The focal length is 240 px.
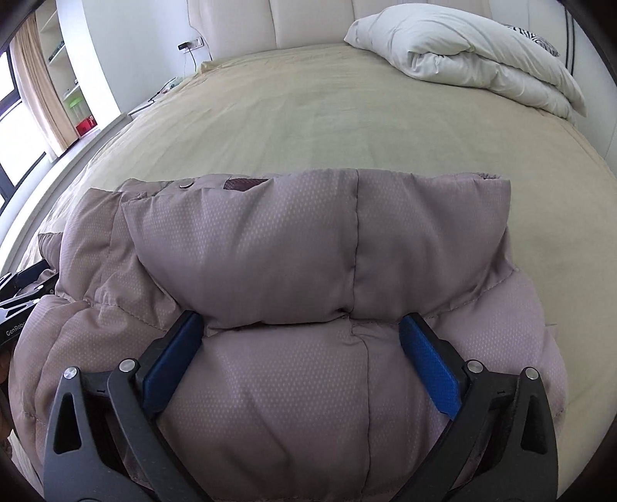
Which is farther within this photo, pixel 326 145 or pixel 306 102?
pixel 306 102

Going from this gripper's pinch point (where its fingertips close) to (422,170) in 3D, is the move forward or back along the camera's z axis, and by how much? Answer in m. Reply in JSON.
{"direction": "forward", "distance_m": 0.086}

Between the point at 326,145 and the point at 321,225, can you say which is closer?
the point at 321,225

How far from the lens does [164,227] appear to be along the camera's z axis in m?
0.103

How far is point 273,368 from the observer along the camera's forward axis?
91 mm

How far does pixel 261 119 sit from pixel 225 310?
0.329 m

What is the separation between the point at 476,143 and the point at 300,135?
9.78 inches

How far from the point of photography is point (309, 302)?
0.105 metres

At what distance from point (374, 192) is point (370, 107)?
0.319 metres

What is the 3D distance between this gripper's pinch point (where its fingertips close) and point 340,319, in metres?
0.023

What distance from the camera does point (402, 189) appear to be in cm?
9.8

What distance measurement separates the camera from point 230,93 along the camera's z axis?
0.491 meters

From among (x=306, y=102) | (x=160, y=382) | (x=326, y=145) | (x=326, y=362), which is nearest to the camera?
(x=160, y=382)

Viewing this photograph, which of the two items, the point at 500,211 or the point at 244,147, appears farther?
the point at 244,147

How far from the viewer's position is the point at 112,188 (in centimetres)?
29.3

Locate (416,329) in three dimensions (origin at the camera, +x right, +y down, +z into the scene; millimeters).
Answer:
(51, 35, 95)

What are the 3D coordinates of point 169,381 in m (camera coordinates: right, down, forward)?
(-0.051, 0.050, 0.071)

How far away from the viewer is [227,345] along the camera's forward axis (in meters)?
0.104

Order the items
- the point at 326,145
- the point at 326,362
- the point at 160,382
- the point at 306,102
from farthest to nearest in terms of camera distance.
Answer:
the point at 306,102
the point at 326,145
the point at 326,362
the point at 160,382

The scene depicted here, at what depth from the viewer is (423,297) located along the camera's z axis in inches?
4.20

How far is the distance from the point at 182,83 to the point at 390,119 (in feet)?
3.735

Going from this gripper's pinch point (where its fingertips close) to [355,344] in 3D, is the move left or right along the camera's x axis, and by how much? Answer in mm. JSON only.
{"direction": "right", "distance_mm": 23}

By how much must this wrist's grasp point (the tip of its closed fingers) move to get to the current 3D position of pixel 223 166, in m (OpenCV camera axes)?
(-0.095, -0.137, 0.132)

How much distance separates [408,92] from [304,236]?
0.468m

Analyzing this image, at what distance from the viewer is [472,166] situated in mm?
216

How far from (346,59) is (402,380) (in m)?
0.943

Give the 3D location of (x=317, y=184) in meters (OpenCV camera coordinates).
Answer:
(0.006, -0.028, 0.097)
